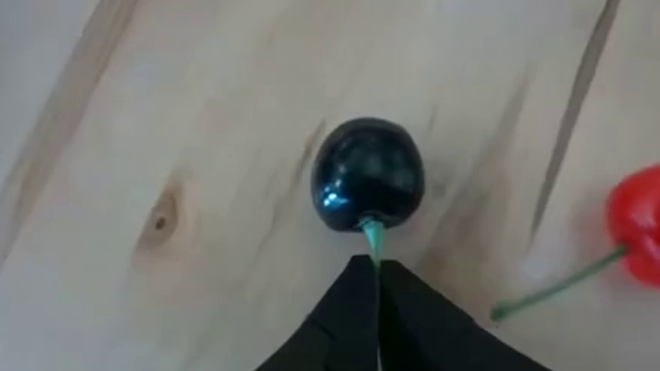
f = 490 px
What's the z-distance of the green stem at pixel (x=560, y=285) from the camera (centimeters)? A rough figure will do. Reply in plain English.
=> The green stem at pixel (x=560, y=285) has a depth from the camera of 11 cm.
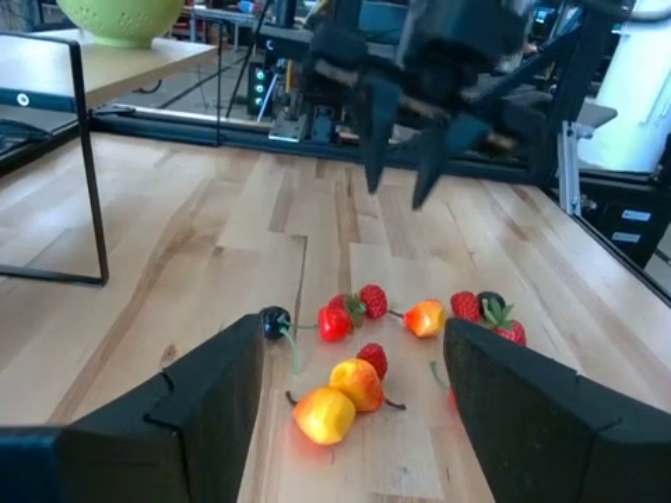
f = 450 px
What's the z-distance of the fruits at pixel (x=338, y=398) from the camera (centimeters)? A rough figure will do. Reply in plain English.
=> The fruits at pixel (x=338, y=398) has a depth from the camera of 26 cm.
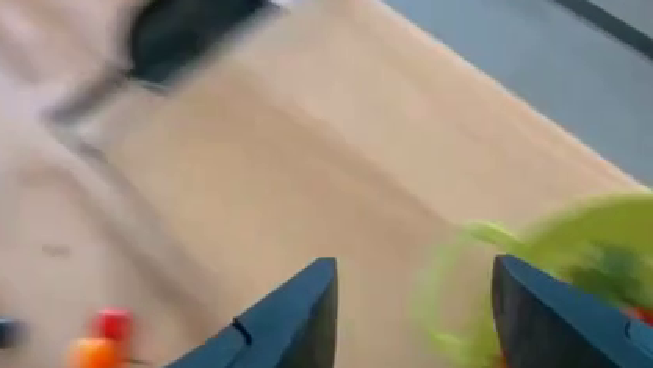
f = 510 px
What's the z-distance of point (x=234, y=345) from the camera (centimeters)? A rough figure will do. Reply in plain English.
=> Point (x=234, y=345) has a depth from the camera of 7 cm.
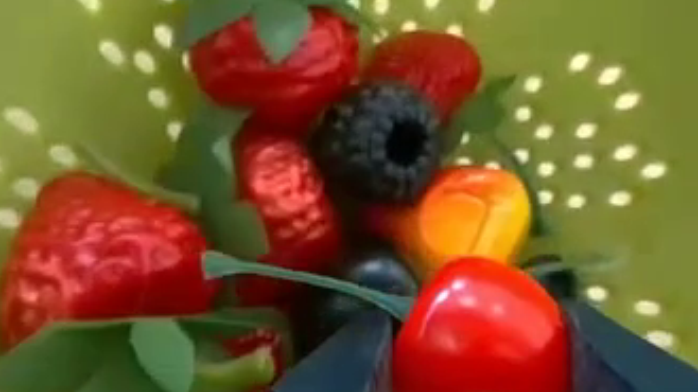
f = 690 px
What's the z-distance of the glossy red toy cherry at pixel (x=478, y=352) from the camera (centimeters)? A rough figure will do. Reply in plain English.
=> The glossy red toy cherry at pixel (x=478, y=352) has a depth from the camera of 9 cm.
